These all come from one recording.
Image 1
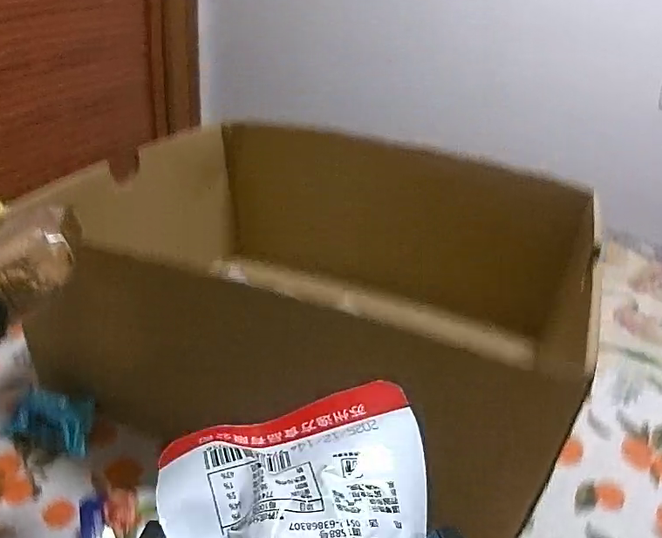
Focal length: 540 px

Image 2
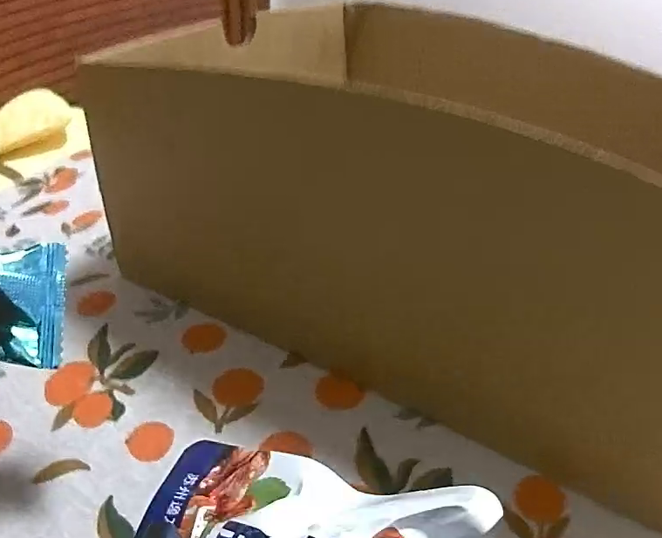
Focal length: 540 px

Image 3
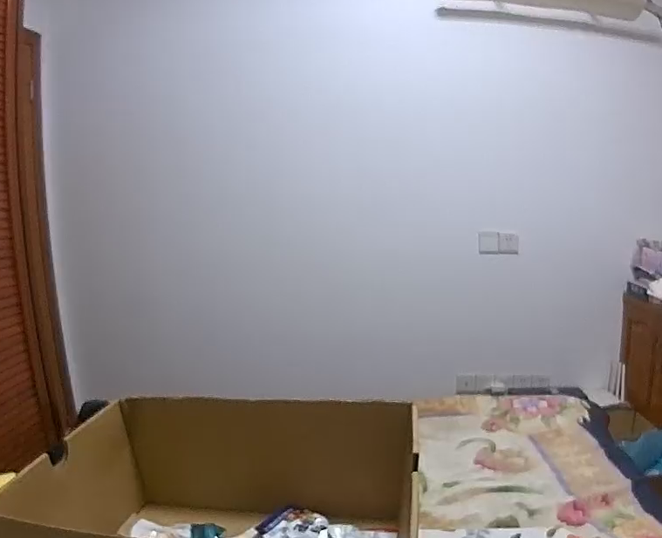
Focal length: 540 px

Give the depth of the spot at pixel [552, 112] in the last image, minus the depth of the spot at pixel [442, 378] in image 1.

73.9 in.

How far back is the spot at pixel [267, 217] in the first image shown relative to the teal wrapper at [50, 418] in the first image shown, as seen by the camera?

About 7.6 in.

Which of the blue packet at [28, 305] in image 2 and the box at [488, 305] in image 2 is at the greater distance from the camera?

The box.

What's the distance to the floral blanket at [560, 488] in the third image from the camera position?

About 39.0 in.

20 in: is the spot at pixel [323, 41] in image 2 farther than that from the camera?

No.

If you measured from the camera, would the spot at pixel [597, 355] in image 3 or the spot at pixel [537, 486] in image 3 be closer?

The spot at pixel [537, 486] in image 3.

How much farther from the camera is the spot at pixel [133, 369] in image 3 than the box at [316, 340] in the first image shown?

84.1 in.

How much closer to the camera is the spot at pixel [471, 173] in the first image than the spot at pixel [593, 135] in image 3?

65.7 in.

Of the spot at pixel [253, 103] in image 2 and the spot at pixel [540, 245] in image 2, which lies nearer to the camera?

The spot at pixel [540, 245] in image 2.

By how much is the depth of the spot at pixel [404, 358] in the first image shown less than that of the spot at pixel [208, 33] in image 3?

76.9 in.

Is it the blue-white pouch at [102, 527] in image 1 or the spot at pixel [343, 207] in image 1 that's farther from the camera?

The spot at pixel [343, 207] in image 1.

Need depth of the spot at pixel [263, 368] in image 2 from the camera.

About 8.8 in.

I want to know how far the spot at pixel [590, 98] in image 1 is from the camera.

About 69.6 in.

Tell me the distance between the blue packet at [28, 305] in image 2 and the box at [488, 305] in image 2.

About 5.3 in.

